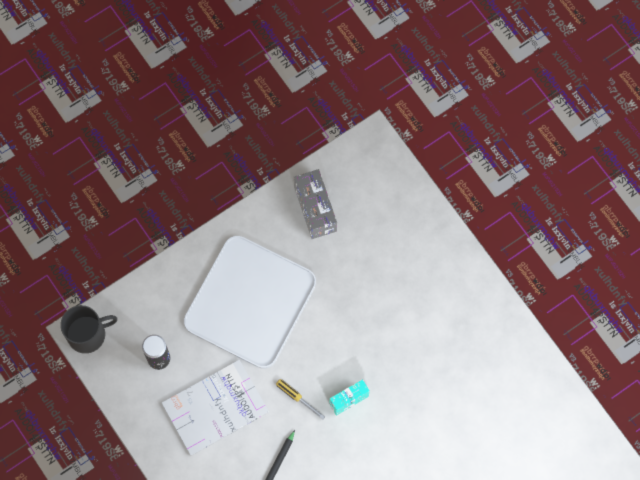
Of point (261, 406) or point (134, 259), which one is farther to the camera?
point (134, 259)

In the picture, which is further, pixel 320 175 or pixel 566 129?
pixel 566 129

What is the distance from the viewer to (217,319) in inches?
151.22

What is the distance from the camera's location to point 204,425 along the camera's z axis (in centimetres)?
376.4

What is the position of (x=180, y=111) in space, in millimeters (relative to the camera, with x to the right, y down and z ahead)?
(-397, -366, 4777)

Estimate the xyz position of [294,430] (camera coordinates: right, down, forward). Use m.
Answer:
(-0.057, 0.428, 3.763)

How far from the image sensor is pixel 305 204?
12.606 feet

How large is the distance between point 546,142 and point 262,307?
1.269 metres

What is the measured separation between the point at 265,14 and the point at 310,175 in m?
1.129

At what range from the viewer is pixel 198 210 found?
15.400ft

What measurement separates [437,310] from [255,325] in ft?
1.376

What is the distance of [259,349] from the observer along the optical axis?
12.539 feet

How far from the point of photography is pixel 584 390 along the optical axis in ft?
12.476

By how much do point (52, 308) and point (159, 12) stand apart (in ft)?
3.033

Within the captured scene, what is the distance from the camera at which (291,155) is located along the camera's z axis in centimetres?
474.1

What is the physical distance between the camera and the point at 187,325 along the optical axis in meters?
3.837

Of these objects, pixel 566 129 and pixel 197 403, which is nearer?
pixel 197 403

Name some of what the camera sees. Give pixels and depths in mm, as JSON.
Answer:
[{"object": "tray", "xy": [250, 302], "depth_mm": 3853}, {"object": "screwdriver", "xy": [296, 396], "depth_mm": 3775}]
